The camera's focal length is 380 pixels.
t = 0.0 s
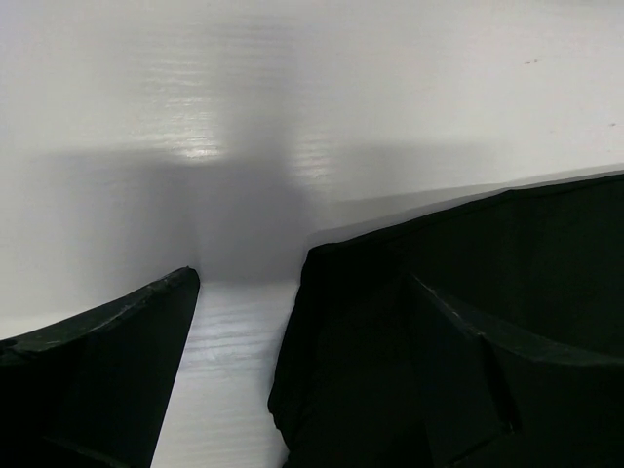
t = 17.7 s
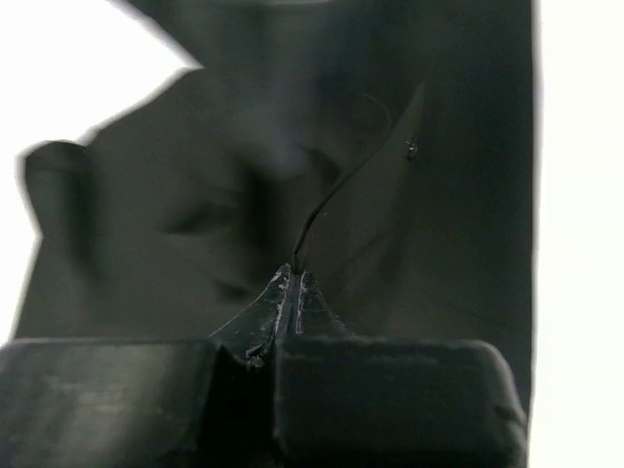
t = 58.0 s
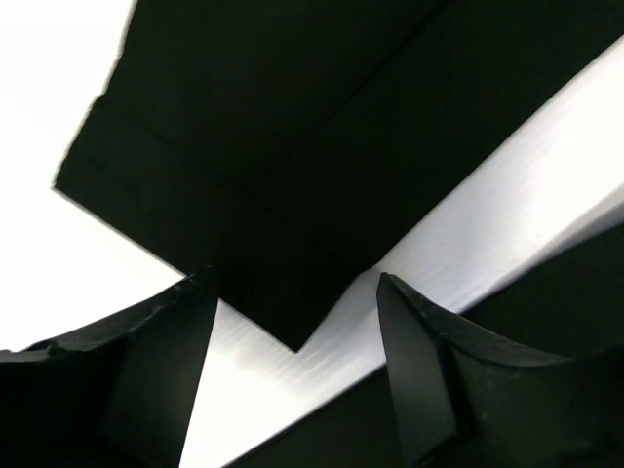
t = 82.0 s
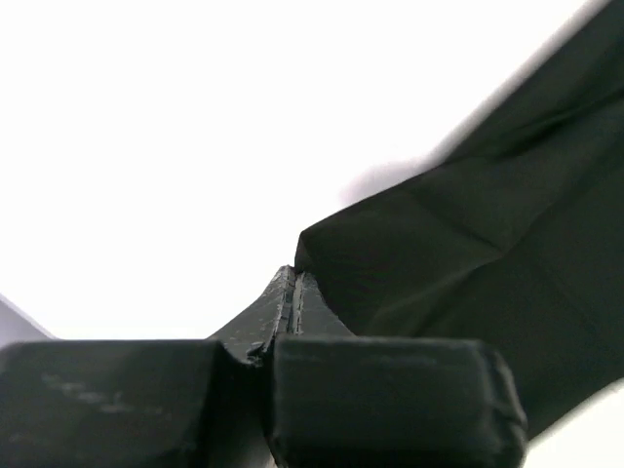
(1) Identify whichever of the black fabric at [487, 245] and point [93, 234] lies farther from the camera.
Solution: point [93, 234]
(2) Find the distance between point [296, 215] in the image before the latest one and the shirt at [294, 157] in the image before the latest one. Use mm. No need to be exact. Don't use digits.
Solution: twenty-two millimetres
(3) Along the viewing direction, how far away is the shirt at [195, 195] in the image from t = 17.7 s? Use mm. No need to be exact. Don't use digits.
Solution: three hundred thirty-seven millimetres
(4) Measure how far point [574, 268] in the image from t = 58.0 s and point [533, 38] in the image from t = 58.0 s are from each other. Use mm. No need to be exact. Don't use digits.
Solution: eighty-three millimetres
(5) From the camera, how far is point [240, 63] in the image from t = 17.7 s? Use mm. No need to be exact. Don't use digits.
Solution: three hundred nine millimetres
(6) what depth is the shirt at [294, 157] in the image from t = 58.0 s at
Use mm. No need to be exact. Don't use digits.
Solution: one hundred forty-three millimetres
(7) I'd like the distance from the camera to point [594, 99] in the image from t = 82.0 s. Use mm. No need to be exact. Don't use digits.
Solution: two hundred twenty millimetres
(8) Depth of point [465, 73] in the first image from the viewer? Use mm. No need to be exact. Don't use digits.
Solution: one hundred forty-seven millimetres
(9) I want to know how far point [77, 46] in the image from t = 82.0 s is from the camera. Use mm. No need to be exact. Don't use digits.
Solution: two hundred sixty-three millimetres
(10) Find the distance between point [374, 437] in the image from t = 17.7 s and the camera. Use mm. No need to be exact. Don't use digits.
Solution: thirty millimetres
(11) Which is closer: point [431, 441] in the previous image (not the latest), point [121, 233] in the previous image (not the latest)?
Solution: point [431, 441] in the previous image (not the latest)
